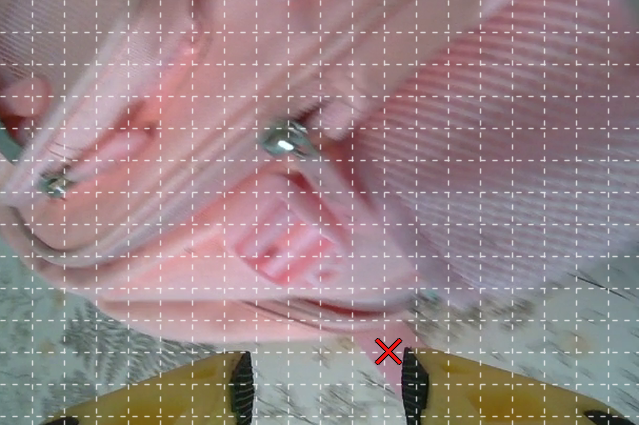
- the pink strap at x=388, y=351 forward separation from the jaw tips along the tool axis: 0.078 m
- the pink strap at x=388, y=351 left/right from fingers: Right 0.030 m
